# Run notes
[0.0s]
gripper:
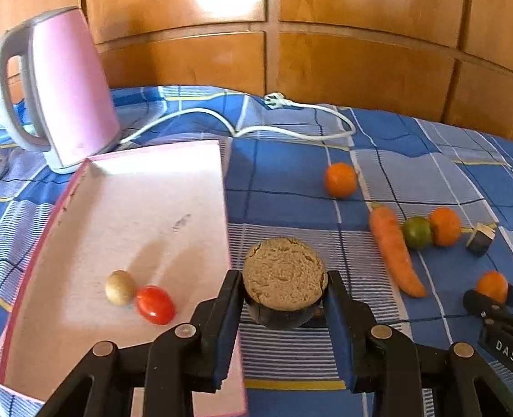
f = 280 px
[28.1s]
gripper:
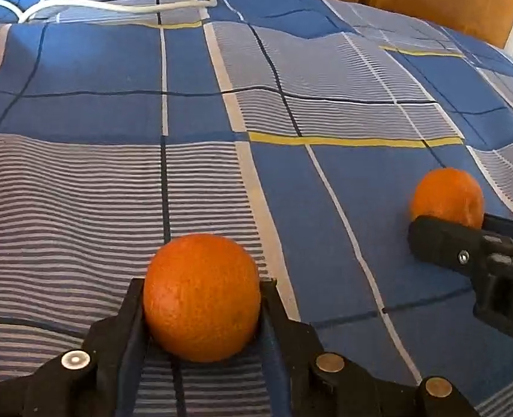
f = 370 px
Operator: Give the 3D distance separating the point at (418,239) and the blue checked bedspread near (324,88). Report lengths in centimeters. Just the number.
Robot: 14.3
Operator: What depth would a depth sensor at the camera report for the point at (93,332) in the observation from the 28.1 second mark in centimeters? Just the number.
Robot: 8.6
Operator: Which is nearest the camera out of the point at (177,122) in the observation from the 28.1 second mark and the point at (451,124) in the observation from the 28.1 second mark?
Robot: point at (177,122) in the observation from the 28.1 second mark
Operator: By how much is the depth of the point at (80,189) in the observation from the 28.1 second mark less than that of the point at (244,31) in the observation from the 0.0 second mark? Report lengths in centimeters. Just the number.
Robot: 27.9
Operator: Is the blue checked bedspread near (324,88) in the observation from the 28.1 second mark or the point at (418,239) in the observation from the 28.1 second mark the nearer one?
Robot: point at (418,239) in the observation from the 28.1 second mark
